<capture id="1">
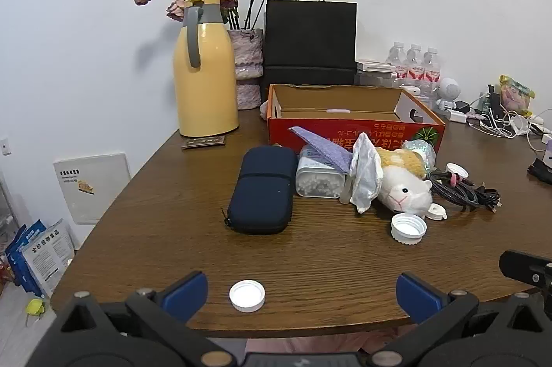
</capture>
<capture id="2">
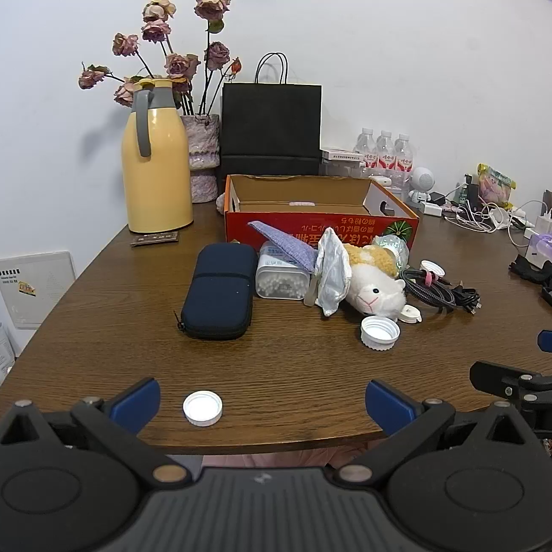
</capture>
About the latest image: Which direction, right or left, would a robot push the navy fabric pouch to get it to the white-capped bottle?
right
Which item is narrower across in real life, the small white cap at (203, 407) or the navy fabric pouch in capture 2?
small white cap
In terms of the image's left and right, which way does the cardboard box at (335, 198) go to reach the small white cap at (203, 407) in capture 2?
left
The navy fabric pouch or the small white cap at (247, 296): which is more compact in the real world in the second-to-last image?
small white cap
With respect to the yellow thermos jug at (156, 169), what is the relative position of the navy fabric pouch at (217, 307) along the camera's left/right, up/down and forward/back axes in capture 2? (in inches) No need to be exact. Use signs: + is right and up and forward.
(6, -10, -8)
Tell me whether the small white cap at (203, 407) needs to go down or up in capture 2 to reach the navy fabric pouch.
up
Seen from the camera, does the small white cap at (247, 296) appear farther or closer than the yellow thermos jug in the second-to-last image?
closer
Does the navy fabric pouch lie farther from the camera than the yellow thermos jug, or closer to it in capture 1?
closer
